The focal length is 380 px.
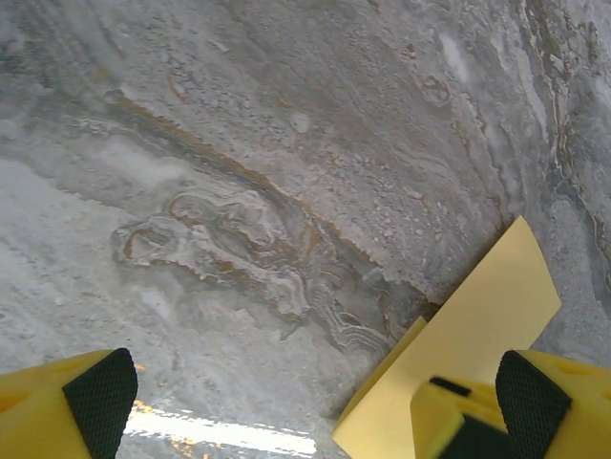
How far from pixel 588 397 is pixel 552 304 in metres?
0.257

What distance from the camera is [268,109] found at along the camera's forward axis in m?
0.192

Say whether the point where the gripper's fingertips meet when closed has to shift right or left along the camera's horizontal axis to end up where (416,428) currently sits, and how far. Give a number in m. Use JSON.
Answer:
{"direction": "right", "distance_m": 0.051}

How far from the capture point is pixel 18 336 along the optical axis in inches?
6.20

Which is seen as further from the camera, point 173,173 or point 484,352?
point 484,352

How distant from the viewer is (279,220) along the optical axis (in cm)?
19.8

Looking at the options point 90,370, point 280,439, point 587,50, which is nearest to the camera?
point 90,370

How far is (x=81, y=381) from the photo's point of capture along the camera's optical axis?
7.5 cm

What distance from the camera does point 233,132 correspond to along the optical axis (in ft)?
0.609

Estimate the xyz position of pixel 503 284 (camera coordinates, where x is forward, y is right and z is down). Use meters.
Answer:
(0.260, 0.135, 0.038)

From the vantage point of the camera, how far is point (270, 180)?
0.195 m

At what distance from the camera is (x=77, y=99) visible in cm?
15.9

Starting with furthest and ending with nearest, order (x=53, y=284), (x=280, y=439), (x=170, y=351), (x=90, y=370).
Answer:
(x=280, y=439) → (x=170, y=351) → (x=53, y=284) → (x=90, y=370)

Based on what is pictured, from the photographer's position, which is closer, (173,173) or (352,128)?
(173,173)

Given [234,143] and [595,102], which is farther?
[595,102]

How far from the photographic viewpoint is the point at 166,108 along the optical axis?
173mm

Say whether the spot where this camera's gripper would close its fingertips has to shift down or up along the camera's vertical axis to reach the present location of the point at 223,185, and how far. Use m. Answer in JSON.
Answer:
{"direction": "up", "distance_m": 0.057}

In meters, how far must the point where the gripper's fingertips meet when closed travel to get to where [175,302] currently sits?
0.111

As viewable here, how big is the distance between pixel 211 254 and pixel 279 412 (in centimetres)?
9.7

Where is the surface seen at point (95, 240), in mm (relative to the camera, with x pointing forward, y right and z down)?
(166, -96, 5)

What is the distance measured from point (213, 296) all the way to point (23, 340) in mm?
81

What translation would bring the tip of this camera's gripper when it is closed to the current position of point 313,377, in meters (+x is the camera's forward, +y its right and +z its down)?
(0.120, 0.001, 0.049)

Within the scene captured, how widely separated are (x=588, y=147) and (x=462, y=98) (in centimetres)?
13.3

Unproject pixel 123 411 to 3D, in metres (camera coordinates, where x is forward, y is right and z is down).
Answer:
(0.090, -0.045, 0.044)

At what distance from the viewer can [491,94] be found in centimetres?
24.8

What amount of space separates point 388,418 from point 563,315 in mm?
174

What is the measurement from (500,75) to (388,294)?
16.6 centimetres
